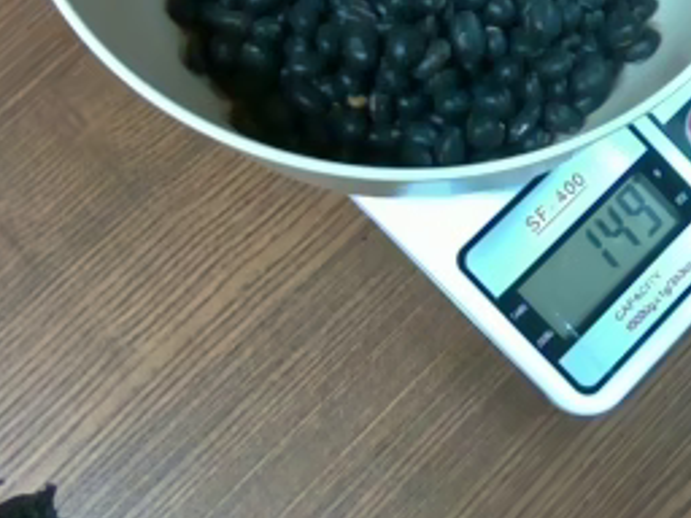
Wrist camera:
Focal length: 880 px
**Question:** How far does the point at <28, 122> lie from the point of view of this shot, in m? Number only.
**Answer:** 0.29

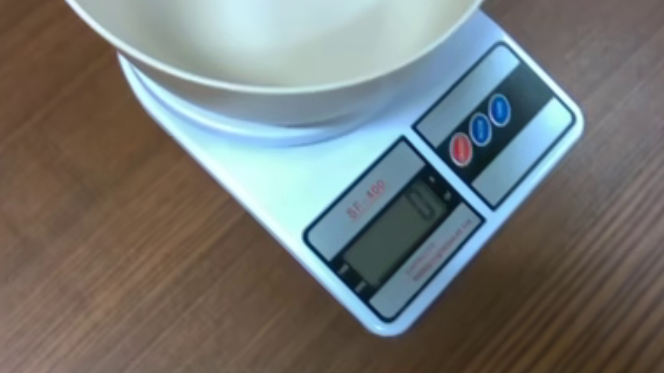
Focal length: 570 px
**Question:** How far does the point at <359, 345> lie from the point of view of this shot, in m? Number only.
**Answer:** 0.26

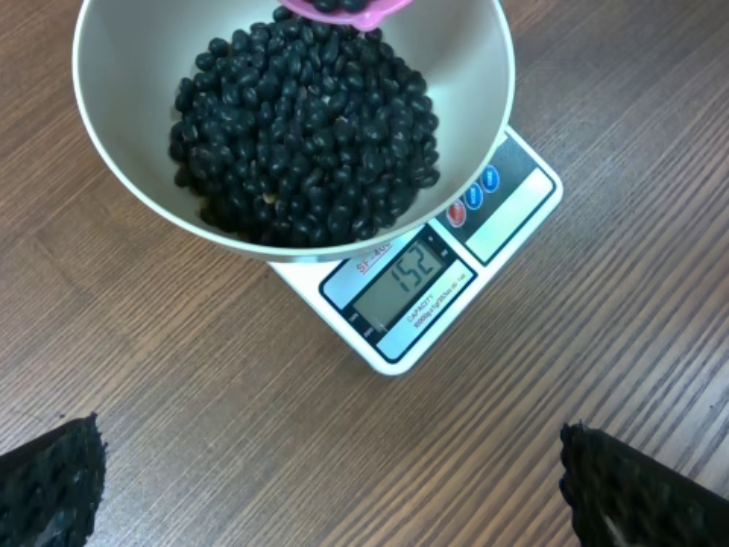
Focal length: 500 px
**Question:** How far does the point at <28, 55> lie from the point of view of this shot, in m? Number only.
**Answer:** 0.29

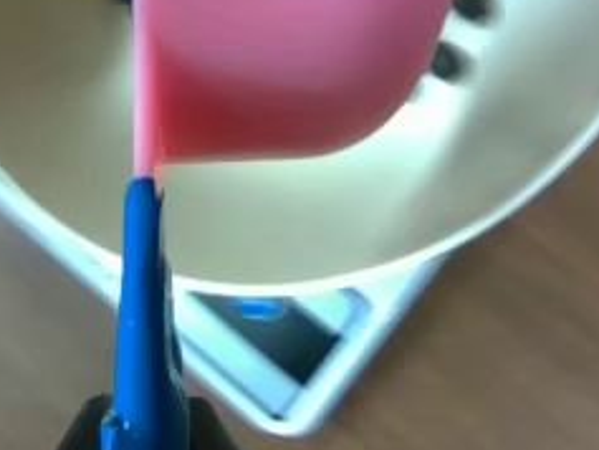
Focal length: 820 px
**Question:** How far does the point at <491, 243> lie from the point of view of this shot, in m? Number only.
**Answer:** 0.25

